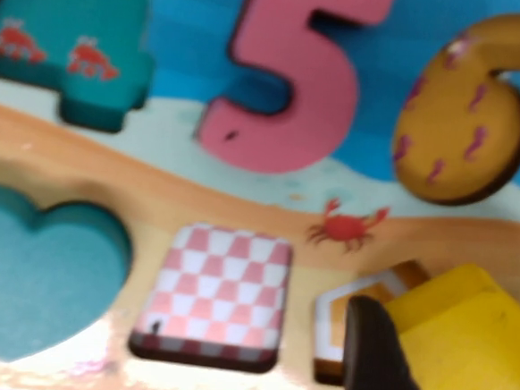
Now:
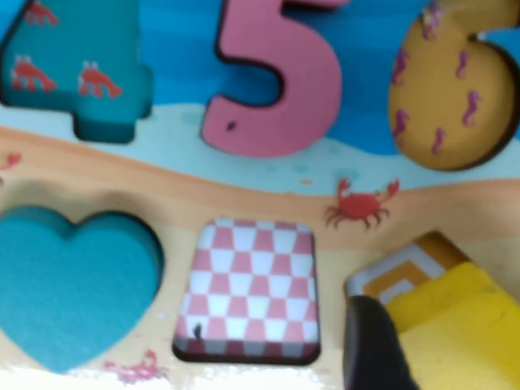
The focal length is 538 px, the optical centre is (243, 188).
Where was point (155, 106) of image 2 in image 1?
[151, 98]
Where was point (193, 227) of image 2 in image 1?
[170, 228]
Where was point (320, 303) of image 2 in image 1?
[286, 313]
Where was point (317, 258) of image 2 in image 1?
[292, 271]
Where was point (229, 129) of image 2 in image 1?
[229, 137]
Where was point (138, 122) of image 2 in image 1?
[130, 112]
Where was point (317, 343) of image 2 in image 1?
[276, 350]
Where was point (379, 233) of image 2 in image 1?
[358, 257]
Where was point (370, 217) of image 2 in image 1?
[353, 240]
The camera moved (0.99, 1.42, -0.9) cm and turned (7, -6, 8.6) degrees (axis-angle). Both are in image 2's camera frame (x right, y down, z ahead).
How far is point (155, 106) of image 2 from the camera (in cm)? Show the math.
Match in image 1: (151, 98)
Lens distortion: small
With the camera's turn undone = (151, 98) rotated by (-7, 6, -8.6) degrees = (202, 175)
Parallax in y = 175 - 106 = 69 px
Pixels from centre = 175 - 188 = -13 px
Depth = (focal length * move down - pixels from centre * move ahead) / parallax = (538 * 1.42 - (-13) * (-0.9)) / 69 = (763.96 - 11.7) / 69 = 752.26 / 69 = 10.9 cm
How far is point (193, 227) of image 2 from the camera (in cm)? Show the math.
Match in image 1: (170, 228)
Lens distortion: small
With the camera's turn undone = (170, 228) rotated by (-7, 6, -8.6) degrees = (238, 301)
Parallax in y = 301 - 227 = 74 px
Pixels from centre = 301 - 188 = 113 px
Depth = (focal length * move down - pixels from centre * move ahead) / parallax = (538 * 1.42 - 113 * (-0.9)) / 74 = (763.96 - (-101.7)) / 74 = 865.66 / 74 = 11.7 cm
